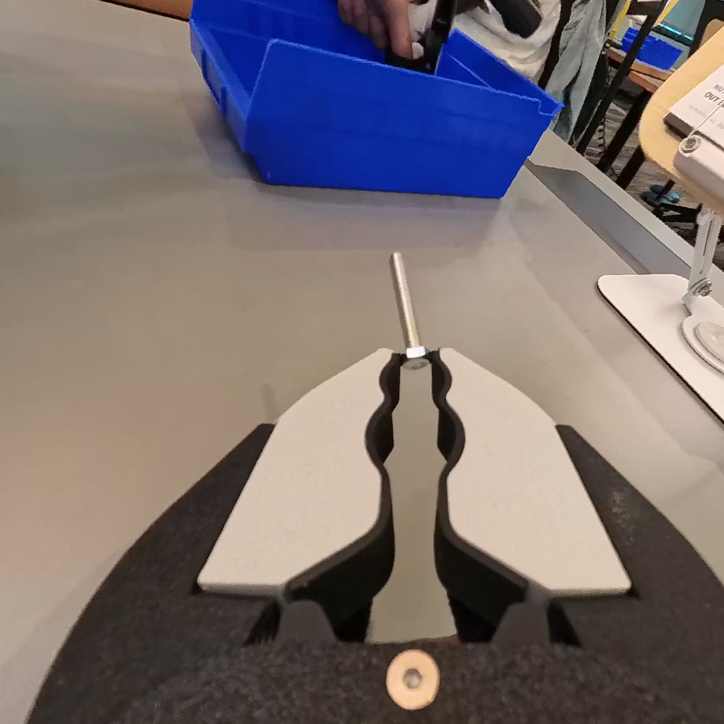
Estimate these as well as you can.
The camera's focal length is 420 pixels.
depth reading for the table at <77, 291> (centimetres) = 25
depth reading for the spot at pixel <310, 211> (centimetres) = 36
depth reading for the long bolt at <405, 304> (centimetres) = 15
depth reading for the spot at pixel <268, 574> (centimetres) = 6
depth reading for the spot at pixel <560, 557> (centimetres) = 6
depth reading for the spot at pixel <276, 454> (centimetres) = 9
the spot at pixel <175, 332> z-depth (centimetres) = 25
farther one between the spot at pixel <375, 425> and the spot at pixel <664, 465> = spot at pixel <664, 465>
